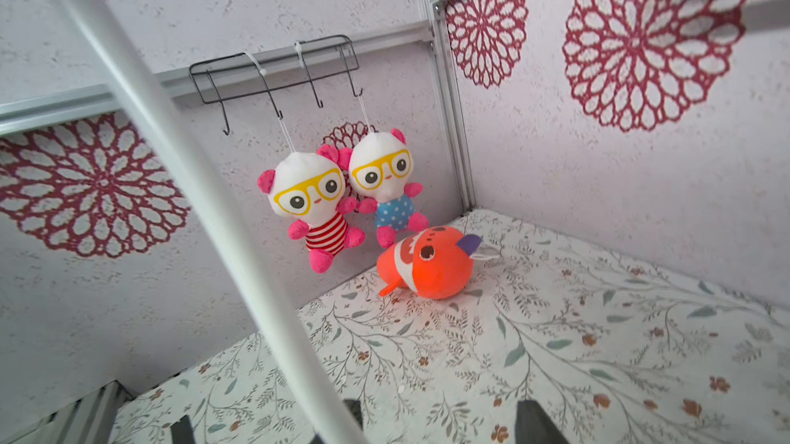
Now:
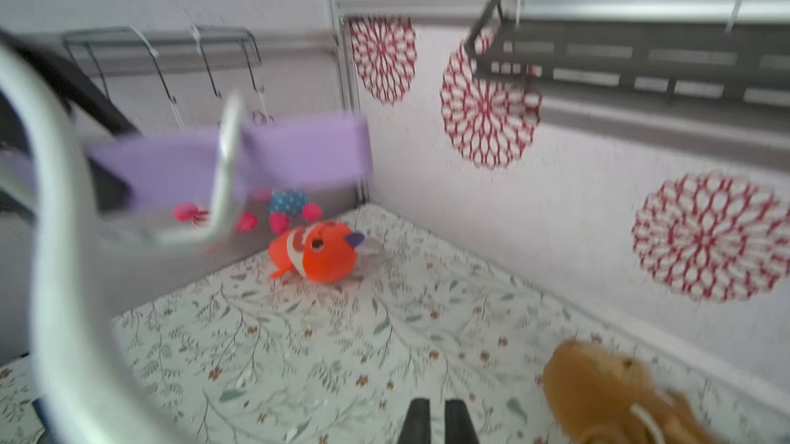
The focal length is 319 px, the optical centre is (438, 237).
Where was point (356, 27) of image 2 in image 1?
[452, 10]
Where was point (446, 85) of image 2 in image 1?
[572, 35]
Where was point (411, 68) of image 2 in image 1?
[520, 31]
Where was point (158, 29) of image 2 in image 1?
[266, 49]
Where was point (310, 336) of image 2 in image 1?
[427, 365]
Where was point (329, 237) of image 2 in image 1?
[440, 243]
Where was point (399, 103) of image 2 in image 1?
[507, 80]
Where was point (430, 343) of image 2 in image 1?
[591, 381]
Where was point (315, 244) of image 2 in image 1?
[425, 253]
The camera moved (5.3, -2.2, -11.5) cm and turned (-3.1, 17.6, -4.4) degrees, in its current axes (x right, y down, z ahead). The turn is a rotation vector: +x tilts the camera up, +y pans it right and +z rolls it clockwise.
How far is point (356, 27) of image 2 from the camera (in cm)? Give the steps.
Same point in image 1: (452, 10)
Lens distortion: small, but non-square pixels can throw off triangulation
Depth by eye ≈ 69.3 cm
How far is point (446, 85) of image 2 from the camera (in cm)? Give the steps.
Same point in image 1: (572, 35)
Lens distortion: small, but non-square pixels can throw off triangulation
Depth by eye ≈ 59.5 cm
